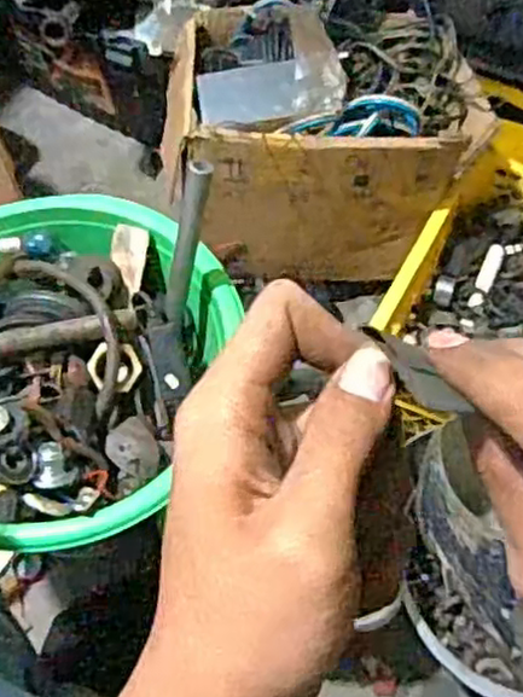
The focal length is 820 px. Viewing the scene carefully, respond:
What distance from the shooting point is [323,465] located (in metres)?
0.216

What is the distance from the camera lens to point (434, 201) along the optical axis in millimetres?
864

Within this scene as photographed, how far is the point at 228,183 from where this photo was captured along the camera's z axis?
2.650ft

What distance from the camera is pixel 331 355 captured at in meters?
0.243

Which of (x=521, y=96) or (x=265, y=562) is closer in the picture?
(x=265, y=562)

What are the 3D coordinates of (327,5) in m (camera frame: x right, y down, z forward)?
(0.074, -0.375, 0.897)

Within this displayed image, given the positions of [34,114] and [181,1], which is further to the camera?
[34,114]

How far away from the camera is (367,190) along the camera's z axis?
32.90 inches

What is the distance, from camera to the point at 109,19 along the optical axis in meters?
0.944

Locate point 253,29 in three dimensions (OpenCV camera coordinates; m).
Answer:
(-0.008, -0.339, 0.874)

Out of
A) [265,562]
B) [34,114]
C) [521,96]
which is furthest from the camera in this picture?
[34,114]

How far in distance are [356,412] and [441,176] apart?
669 mm

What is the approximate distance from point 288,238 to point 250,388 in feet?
2.175

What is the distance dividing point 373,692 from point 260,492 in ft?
1.985

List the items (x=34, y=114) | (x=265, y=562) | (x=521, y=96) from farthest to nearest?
(x=34, y=114) > (x=521, y=96) > (x=265, y=562)

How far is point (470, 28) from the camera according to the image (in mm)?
896

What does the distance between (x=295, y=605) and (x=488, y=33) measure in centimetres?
84.5

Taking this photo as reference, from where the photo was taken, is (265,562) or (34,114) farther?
(34,114)

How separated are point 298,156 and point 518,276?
1.041 ft

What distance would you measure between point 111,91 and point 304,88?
33.9 cm

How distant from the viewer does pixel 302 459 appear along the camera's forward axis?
0.221m

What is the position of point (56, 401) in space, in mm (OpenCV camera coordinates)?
(-144, 38, 585)

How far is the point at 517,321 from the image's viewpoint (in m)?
0.891
